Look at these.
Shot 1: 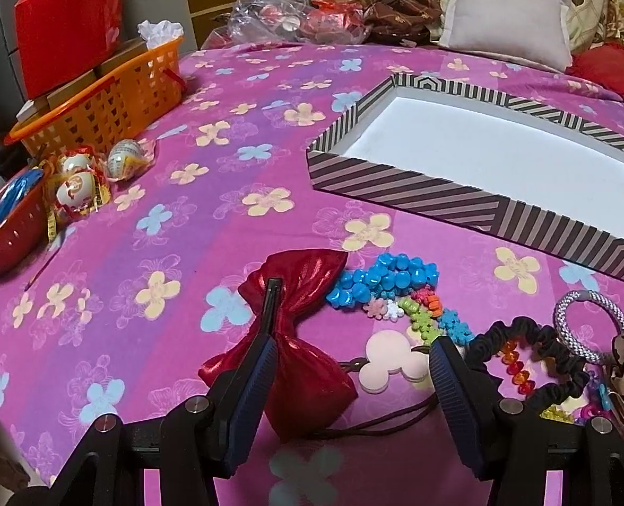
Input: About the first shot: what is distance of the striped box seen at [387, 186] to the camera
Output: 0.225m.
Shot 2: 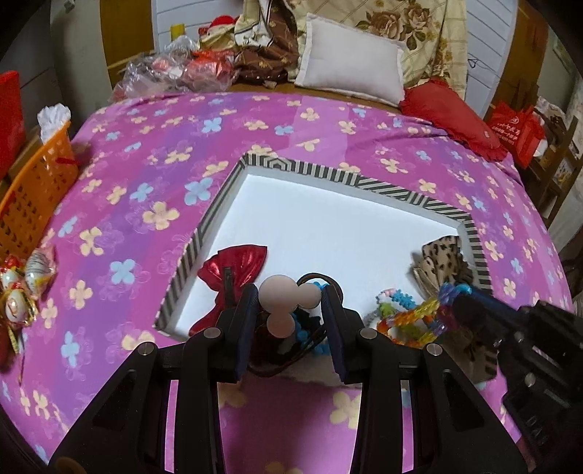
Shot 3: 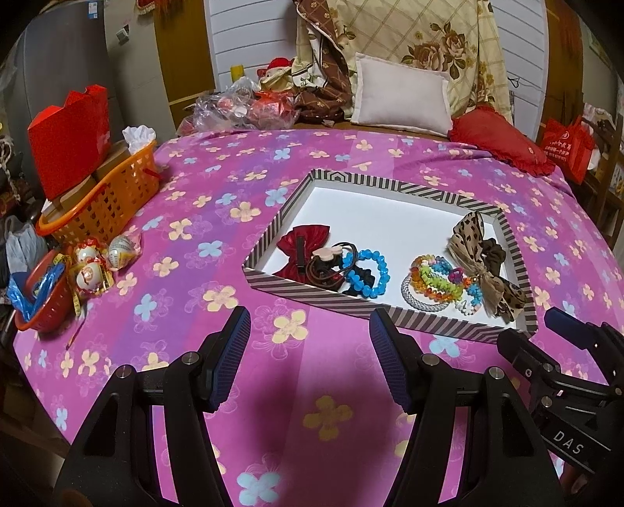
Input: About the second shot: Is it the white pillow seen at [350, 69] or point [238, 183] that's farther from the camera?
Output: The white pillow seen at [350, 69].
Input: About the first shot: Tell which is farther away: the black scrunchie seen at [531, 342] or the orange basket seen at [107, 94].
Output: The orange basket.
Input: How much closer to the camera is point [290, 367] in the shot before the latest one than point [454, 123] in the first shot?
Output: 0.158m.
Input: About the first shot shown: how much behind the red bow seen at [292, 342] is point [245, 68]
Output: 0.413m.
